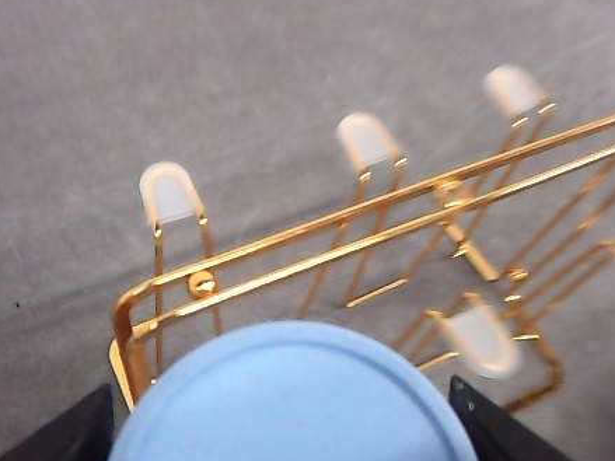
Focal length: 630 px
Question: Does the spot at pixel 457,418 or the spot at pixel 582,388 sit farther from the camera?
Answer: spot at pixel 582,388

Question: Is the spot at pixel 363,72 nearer to the point the photo was taken from than the spot at pixel 603,456? Answer yes or no.
Answer: No.

Question: How far away from the viewer does the spot at pixel 448,372 sit? (in m)
Answer: 0.373

Question: Which one is more in the foreground, the spot at pixel 551,360 or the spot at pixel 9,66?
Answer: spot at pixel 551,360

Question: What's the distance between the spot at pixel 551,360 and the spot at pixel 9,66? (in m)
Answer: 0.415

